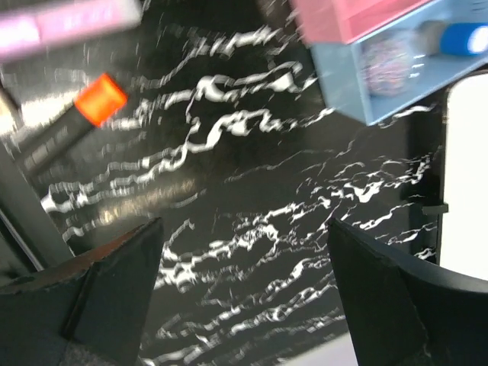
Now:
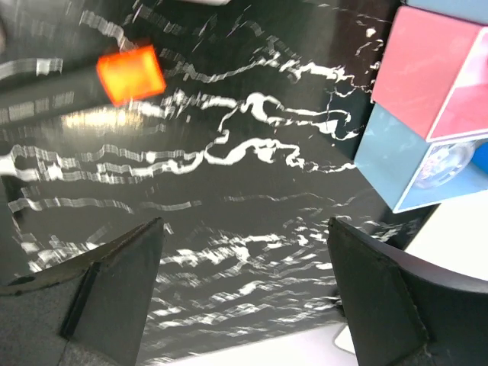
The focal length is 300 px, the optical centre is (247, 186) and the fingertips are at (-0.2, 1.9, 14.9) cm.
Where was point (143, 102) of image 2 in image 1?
[121, 119]
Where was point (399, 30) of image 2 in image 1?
out of view
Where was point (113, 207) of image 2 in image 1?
[136, 217]
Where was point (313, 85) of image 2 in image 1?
[246, 53]
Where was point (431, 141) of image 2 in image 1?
[350, 42]
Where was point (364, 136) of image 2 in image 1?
[324, 78]
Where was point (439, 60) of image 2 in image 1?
out of view
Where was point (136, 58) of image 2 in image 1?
[98, 86]
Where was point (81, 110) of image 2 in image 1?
[80, 140]
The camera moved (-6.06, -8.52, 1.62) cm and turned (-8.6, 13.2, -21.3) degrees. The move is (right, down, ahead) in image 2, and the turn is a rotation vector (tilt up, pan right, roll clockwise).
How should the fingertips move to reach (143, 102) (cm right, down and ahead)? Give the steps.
In image 1: (121, 119)
Lens distortion: small
Without the rotation = (121, 119) rotated by (8.6, -13.2, 21.3) degrees = (70, -7)
Shift in y = -7 - 102 = -109 px
Pixels from centre = -7 - 186 = -193 px
Depth = (focal length · move down - pixels from centre · move ahead) / shift = (300 · (-8.52) - (-193) · 1.62) / (-109) = (-2556 - (-312.66)) / (-109) = -2243.34 / (-109) = 20.6 cm
Right of the camera = (x - centre x) · depth / focal length = (143 - 247) · 20.6 / 300 = -7.1 cm
Down from the camera = (y - centre y) · depth / focal length = (102 - 186) · 20.6 / 300 = -5.8 cm
Offset = (right, down, depth) - fingertips = (-7.1, -5.8, 20.6) - (-0.2, 1.9, 14.9) = (-6.9, -7.7, 5.7) cm
Is that point where the fingertips would close? no
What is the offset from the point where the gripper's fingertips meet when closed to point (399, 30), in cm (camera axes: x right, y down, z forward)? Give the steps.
In image 1: out of view, so can't triangulate
Depth by eye ≈ 21.7 cm
Right of the camera ≈ 11.2 cm
Down from the camera ≈ -11.5 cm
Offset = (right, down, depth) - fingertips = (11.2, -11.5, 21.7) - (-0.2, 1.9, 14.9) = (11.4, -13.4, 6.8) cm
Is that point where the fingertips would close? no
